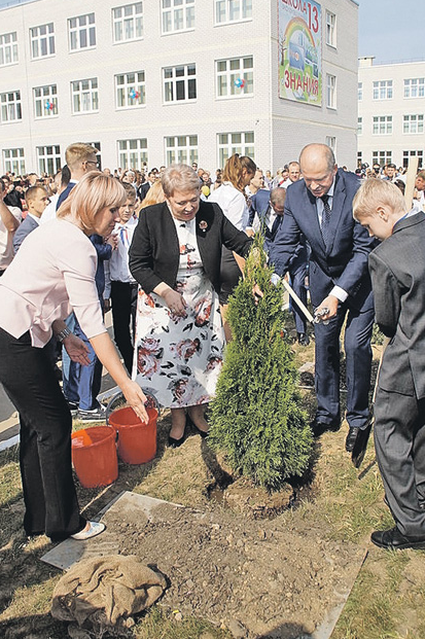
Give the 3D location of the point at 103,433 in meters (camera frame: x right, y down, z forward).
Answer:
(-0.78, 0.82, 4.16)

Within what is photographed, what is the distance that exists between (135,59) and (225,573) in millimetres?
31329

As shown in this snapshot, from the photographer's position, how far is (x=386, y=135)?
60.6 m

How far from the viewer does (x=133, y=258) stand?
4179 mm

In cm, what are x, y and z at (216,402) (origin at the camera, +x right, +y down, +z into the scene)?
(3, 54, 376)

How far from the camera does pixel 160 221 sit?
4.18 m

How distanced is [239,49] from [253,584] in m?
28.4

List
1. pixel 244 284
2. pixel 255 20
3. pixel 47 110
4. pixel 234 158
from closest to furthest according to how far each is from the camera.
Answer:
pixel 244 284 < pixel 234 158 < pixel 255 20 < pixel 47 110

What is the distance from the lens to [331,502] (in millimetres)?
3752

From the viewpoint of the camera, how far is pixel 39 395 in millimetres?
3060

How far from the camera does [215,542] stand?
10.7 feet

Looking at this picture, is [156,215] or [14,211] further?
[14,211]

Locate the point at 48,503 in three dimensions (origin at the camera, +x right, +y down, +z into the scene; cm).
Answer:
(-93, 105, 331)

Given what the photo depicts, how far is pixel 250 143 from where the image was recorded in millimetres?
28117

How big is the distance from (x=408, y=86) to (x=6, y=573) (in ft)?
213

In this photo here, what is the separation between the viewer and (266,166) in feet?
90.9

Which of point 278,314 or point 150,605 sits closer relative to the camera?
point 150,605

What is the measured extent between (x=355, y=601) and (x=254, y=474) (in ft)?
3.54

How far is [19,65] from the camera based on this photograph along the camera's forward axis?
34.5 meters

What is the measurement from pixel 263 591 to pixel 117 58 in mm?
32181

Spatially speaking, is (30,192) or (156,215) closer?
(156,215)

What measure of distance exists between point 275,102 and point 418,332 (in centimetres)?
2664

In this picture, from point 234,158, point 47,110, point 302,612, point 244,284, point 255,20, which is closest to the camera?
point 302,612
